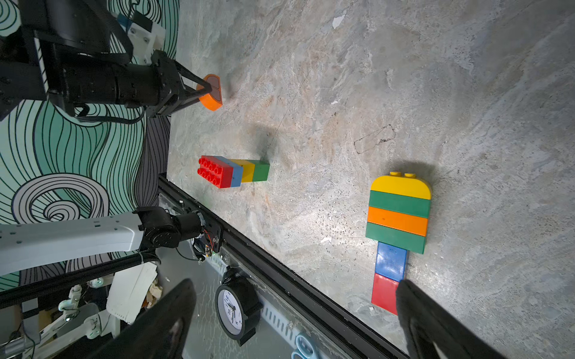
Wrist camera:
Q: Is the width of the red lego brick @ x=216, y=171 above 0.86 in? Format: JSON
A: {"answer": true}
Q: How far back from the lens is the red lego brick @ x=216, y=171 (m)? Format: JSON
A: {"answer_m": 0.305}
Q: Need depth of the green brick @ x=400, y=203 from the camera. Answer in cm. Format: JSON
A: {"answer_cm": 23.5}
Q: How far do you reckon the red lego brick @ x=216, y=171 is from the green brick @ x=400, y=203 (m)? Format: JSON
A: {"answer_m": 0.252}
